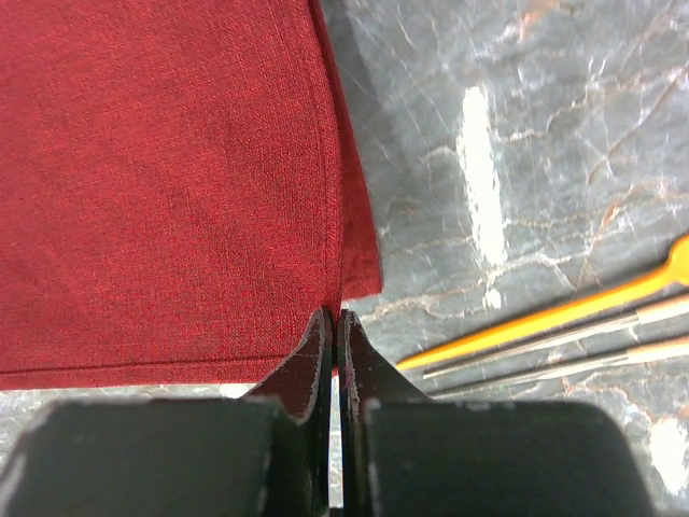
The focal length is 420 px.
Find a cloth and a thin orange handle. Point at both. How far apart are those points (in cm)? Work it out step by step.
Cloth: at (185, 210), depth ≈ 18.5 cm
Thin orange handle: at (539, 322), depth ≈ 19.5 cm
Difference across the image ≈ 16.9 cm
Depth difference = 19.5 - 18.5 = 1.0 cm
Distance = sqrt(difference across the image^2 + depth difference^2) = sqrt(16.9^2 + 1.0^2) = 16.9 cm
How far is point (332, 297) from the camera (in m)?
0.169
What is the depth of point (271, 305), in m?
0.183
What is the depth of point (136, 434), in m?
0.032
